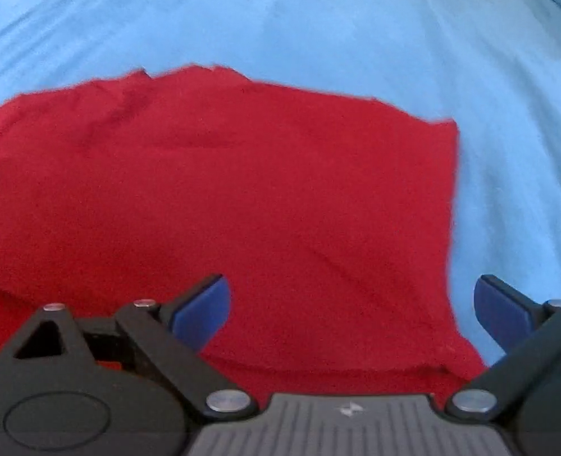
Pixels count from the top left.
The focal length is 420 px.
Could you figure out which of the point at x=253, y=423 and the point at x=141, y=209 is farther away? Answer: The point at x=141, y=209, I'd say.
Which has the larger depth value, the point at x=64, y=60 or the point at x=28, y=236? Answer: The point at x=64, y=60.
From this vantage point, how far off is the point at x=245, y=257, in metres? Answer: Approximately 0.187 m.
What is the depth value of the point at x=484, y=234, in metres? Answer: The depth is 0.189 m.
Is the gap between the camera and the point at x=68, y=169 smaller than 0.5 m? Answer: Yep
